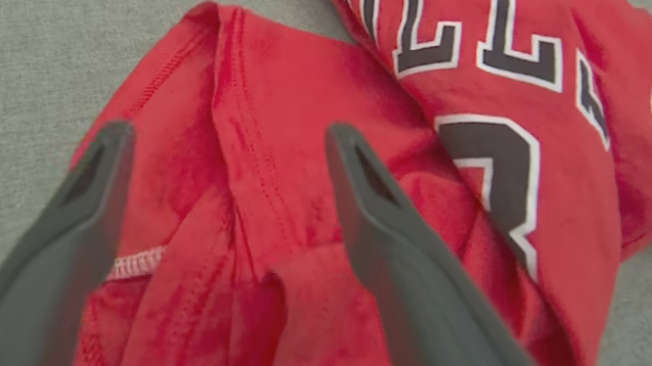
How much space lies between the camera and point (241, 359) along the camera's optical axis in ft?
0.456

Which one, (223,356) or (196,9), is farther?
(196,9)

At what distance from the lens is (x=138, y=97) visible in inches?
7.34

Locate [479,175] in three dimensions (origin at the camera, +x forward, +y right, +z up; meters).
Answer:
(0.171, 0.048, 0.003)

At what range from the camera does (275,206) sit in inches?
6.41

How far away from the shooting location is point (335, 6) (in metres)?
0.248

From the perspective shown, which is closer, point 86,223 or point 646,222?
point 86,223

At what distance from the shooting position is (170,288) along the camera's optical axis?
13.9 centimetres

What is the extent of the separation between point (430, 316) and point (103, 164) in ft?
0.186

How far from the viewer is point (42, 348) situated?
61 millimetres

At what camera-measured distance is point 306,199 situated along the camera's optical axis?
0.170m

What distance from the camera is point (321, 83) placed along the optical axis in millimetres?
211

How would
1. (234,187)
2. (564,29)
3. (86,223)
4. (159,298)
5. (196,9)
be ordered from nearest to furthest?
1. (86,223)
2. (159,298)
3. (234,187)
4. (564,29)
5. (196,9)

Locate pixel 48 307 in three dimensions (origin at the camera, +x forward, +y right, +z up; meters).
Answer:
(0.064, -0.036, -0.017)

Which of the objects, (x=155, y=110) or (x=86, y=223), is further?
(x=155, y=110)

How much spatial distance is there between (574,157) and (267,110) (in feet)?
0.334

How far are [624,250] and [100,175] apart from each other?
179 mm

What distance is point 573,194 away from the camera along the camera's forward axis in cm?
16.5

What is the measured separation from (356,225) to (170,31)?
155 mm

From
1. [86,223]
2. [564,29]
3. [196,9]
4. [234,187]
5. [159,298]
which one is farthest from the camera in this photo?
[196,9]

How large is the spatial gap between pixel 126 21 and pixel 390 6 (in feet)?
0.385

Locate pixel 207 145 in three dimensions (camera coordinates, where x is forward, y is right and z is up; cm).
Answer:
(17.6, -4.2, 1.2)

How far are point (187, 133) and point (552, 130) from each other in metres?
0.120
